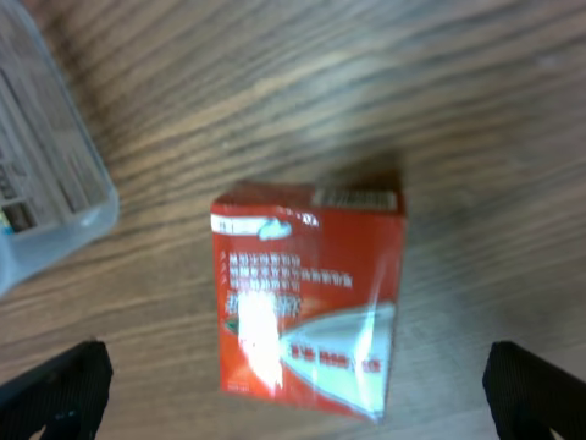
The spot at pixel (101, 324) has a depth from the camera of 217 millimeters.
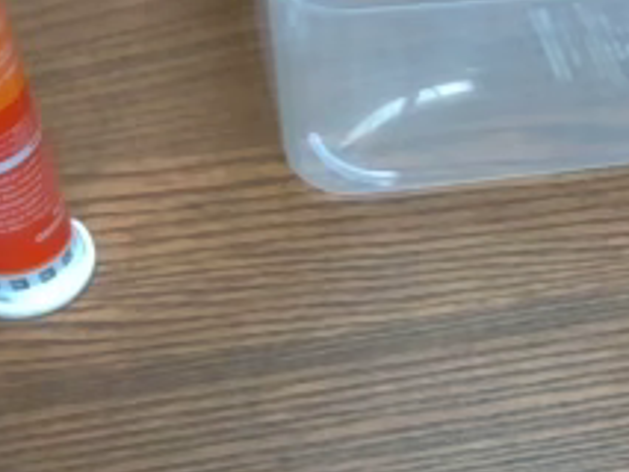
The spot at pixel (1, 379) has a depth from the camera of 241 millimeters.
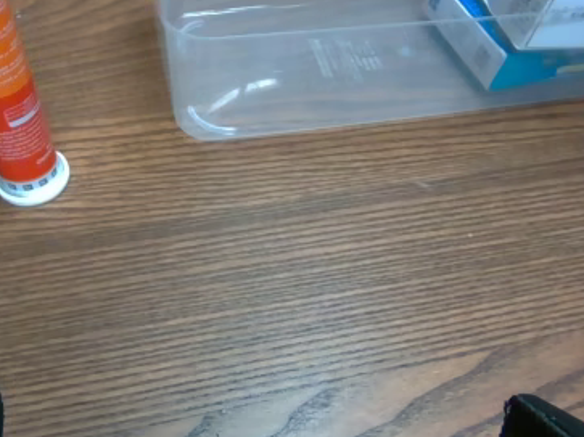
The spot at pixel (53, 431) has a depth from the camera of 179 millimeters.
